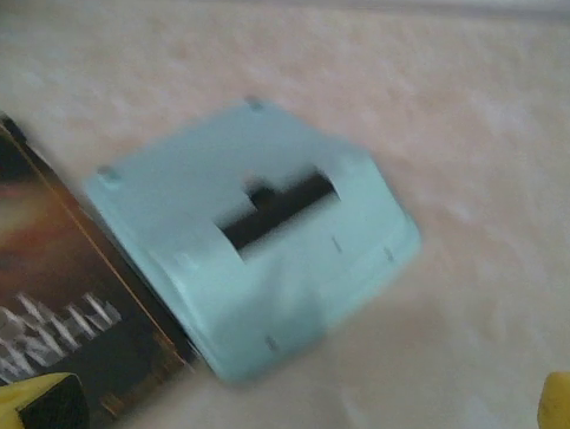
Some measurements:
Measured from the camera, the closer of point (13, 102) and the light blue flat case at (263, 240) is the light blue flat case at (263, 240).
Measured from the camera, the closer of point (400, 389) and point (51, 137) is point (400, 389).
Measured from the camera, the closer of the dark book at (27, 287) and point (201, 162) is the dark book at (27, 287).
